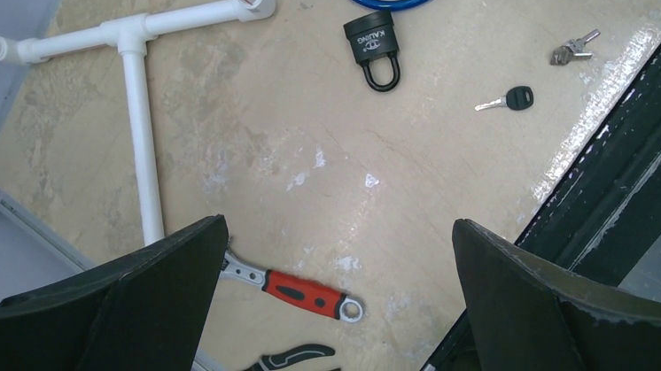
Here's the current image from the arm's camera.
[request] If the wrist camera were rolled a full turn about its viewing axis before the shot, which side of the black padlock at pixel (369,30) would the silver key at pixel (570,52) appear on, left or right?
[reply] right
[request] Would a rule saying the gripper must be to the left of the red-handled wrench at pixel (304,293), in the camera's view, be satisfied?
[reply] no
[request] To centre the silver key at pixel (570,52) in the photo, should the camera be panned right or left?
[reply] right
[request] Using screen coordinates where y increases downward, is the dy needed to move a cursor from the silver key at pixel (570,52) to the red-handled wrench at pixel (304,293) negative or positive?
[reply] positive
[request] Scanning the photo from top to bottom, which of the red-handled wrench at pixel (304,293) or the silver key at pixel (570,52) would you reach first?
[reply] the silver key
